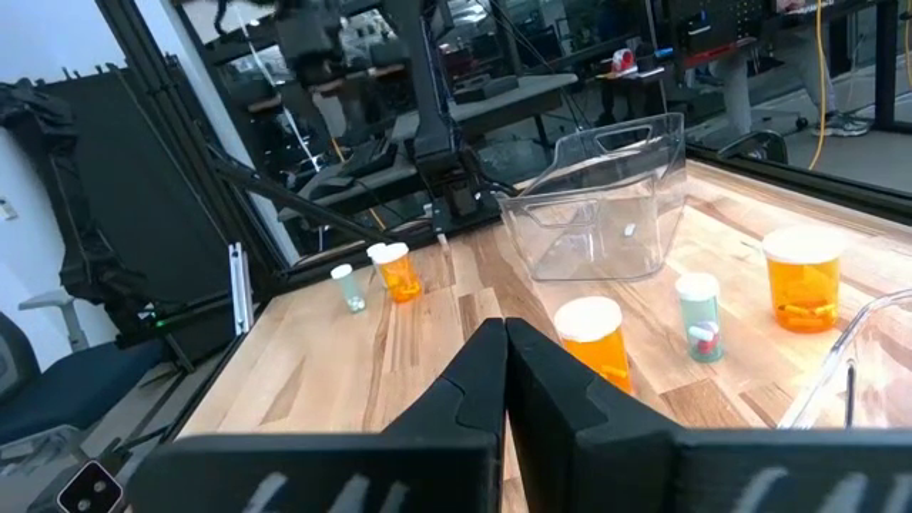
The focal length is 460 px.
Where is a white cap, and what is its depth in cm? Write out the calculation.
Position in the image: (587, 318)
Edges: (555, 319), (620, 319)
Size in the image = 620 - 555 = 65 px
Real size ≈ 4.5 cm
Depth = focal length × real size / size in the image = 460 × 4.5 / 65 = 31.8 cm
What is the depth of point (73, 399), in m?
1.414
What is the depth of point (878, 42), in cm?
252.2
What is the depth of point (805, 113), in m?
3.155
